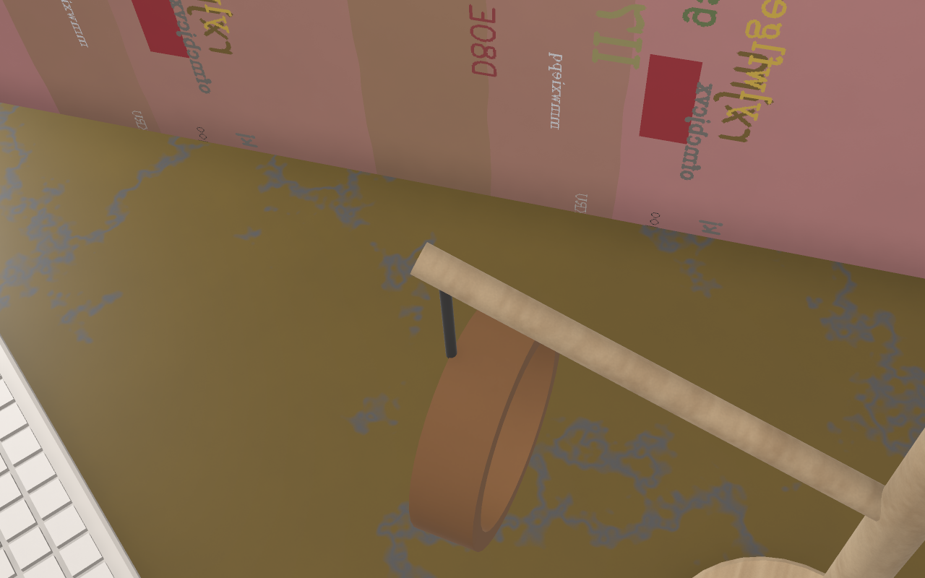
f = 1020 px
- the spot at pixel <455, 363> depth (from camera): 34.3 centimeters
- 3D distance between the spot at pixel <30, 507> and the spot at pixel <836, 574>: 39.2 centimeters
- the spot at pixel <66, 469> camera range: 53.6 centimeters
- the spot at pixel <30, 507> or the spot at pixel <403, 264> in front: the spot at pixel <30, 507>
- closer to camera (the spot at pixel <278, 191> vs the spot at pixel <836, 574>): the spot at pixel <836, 574>
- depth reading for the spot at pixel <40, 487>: 53.0 centimeters
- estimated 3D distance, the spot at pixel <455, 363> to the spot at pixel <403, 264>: 28.5 centimeters
